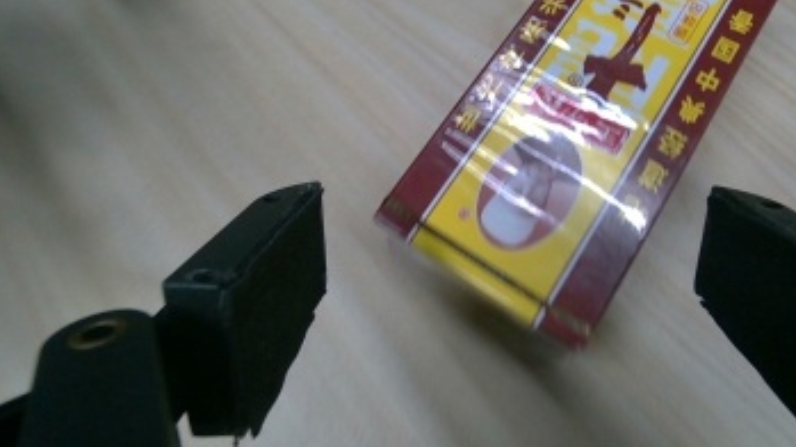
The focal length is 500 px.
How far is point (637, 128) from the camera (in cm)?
12.9
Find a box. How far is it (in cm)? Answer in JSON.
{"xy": [528, 197], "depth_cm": 12.4}
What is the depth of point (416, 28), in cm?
17.4
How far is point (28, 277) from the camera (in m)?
0.152
